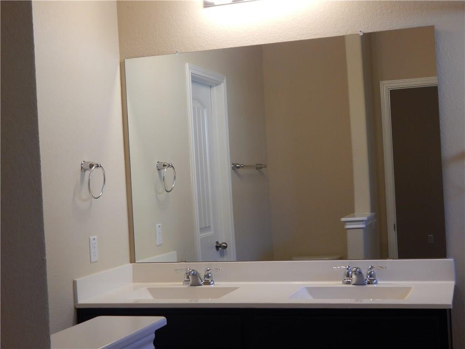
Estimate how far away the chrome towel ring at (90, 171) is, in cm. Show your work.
Opposite edges: (83, 160), (97, 199)
Actual size ≈ 18.2 cm
Size in pixels = √((97 - 83)² + (199 - 160)²) = 41 px
Focal length ≈ 730 px
Distance from the camera = focal length × actual size / size in pixels = 730 × 18.2 / 41 = 324.0 cm
